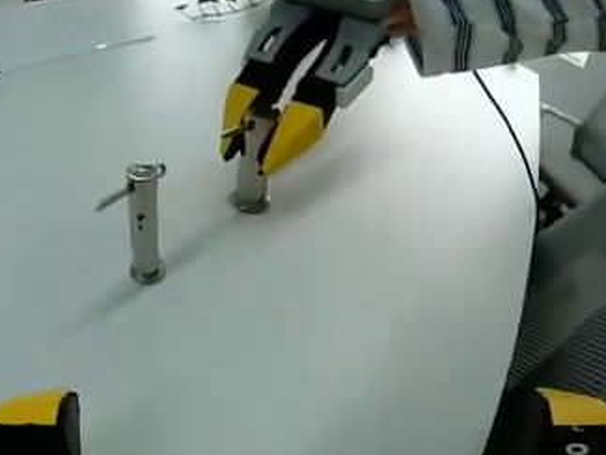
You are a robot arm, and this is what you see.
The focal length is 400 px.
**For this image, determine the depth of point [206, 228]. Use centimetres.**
23.2 cm

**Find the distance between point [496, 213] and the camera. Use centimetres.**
33.2 cm

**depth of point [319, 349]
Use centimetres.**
18.4 cm

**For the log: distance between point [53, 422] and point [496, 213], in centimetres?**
35.7 cm

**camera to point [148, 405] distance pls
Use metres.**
0.141 m

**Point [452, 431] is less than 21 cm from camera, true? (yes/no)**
yes

